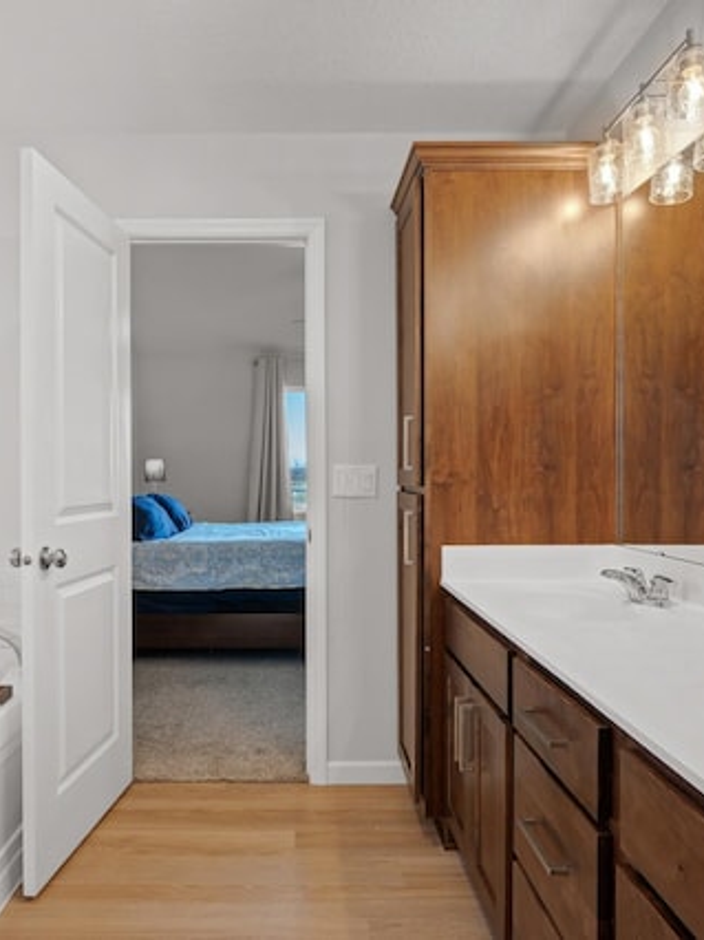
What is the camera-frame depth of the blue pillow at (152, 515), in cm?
454.3
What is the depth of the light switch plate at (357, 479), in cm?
269.3
